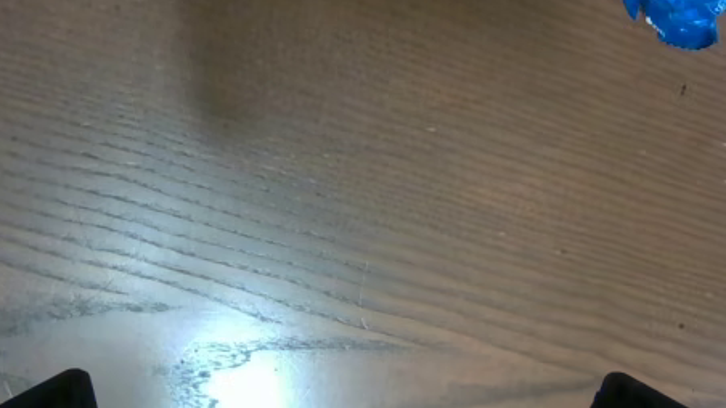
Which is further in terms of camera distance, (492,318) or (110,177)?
(492,318)

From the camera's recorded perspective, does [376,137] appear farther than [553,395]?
No

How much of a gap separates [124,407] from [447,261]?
0.515 ft

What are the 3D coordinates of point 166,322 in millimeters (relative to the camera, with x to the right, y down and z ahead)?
(-84, 50, 217)

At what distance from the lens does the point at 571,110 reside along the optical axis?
0.233m

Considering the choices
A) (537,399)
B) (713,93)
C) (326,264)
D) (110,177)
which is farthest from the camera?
(537,399)

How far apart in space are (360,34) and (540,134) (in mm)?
90

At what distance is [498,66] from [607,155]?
0.068 meters

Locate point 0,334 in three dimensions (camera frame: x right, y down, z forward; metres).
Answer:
(-0.148, 0.053, 0.203)

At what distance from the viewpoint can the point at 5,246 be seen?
0.641ft

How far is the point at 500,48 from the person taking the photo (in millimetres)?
219

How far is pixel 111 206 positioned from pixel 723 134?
0.276 m

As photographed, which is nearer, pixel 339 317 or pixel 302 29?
pixel 302 29

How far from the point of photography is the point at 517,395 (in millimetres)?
264

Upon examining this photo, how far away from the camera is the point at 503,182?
9.22 inches

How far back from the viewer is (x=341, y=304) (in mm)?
232

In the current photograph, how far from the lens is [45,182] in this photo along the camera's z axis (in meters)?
0.193

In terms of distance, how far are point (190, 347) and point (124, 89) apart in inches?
4.35

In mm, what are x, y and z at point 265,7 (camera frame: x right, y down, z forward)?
(-37, -74, 196)

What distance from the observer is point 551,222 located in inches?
9.62

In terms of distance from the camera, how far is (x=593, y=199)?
0.246m

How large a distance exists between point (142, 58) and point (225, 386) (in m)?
0.143

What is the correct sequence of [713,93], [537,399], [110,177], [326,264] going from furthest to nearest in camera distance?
[537,399] → [713,93] → [326,264] → [110,177]
